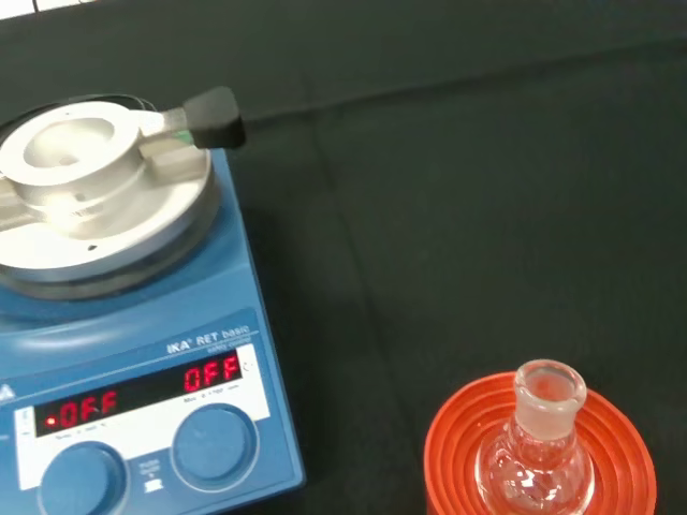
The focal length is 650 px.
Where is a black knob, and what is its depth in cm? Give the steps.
Location: (214, 116)
Edge pixels: (189, 130), (239, 112)
Apparent size = √((239 - 189)² + (130 - 112)²) = 53 px
Real size ≈ 3.0 cm
Depth = focal length · real size / apparent size = 650 · 3.0 / 53 = 36.8 cm
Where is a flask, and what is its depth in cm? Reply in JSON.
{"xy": [538, 446], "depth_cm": 26.4}
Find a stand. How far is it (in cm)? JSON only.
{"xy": [618, 457], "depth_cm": 28.8}
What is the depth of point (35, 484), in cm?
30.8
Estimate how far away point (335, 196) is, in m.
0.496
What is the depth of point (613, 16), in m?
0.654
